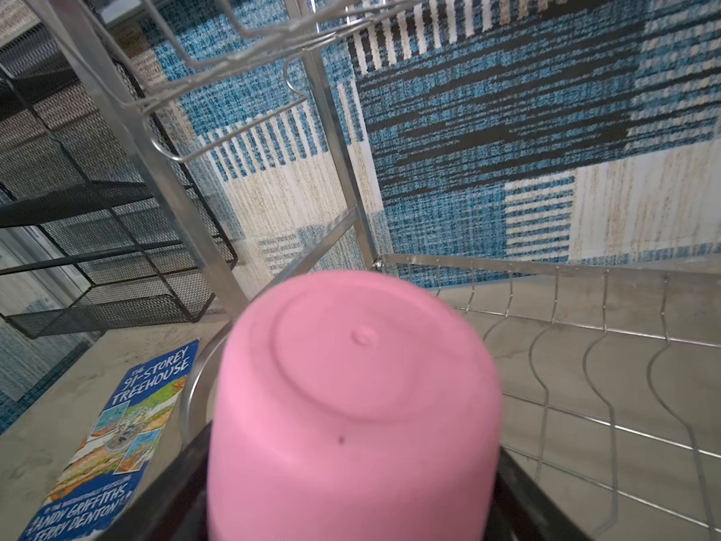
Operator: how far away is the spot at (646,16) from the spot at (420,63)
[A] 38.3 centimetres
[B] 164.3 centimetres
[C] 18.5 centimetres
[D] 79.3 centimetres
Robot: [C]
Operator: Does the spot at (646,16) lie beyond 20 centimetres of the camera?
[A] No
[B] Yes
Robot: [B]
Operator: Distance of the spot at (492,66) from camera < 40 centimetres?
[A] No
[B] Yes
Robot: [B]
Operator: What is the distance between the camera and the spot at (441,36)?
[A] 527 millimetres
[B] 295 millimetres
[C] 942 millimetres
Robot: [B]
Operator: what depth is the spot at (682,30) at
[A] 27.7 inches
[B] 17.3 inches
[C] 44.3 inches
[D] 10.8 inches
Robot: [D]
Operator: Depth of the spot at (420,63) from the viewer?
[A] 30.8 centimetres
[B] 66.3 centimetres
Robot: [A]
